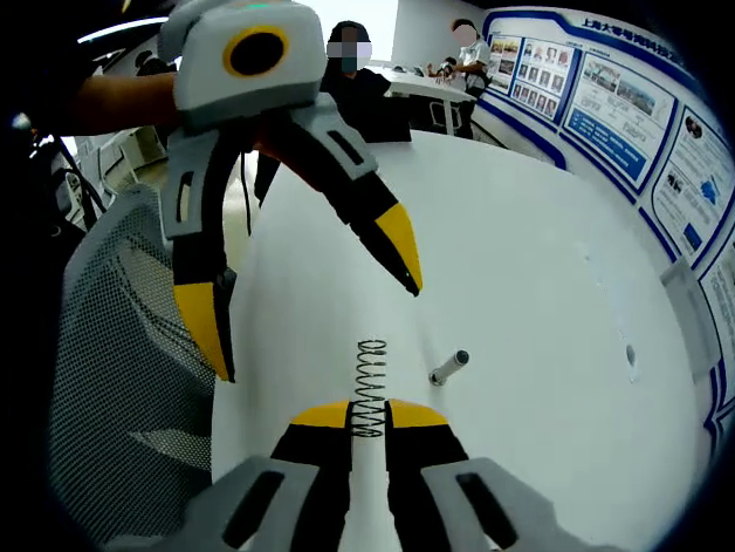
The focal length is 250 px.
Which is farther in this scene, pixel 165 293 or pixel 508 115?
pixel 508 115

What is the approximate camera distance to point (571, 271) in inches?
12.57

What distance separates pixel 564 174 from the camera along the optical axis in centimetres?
65.2

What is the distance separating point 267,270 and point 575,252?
0.53 metres

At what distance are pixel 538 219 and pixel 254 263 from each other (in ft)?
1.65

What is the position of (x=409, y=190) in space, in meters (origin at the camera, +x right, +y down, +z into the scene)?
(0.070, -0.145, 0.398)

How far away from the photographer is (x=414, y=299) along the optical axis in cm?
26.3

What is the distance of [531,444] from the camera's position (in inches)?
6.42

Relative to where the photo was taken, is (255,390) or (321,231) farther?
(321,231)

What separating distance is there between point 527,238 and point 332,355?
1.179ft

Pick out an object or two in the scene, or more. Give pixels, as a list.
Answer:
- spring (369, 396)

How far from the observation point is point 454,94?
1.54 m

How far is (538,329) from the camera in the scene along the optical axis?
0.811 ft

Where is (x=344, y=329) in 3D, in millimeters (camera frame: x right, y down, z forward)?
(-22, 52, 236)

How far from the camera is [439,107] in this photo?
1.81 m

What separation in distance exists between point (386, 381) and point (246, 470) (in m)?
0.17

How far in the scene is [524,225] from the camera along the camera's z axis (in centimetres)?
37.6

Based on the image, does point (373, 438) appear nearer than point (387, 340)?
Yes
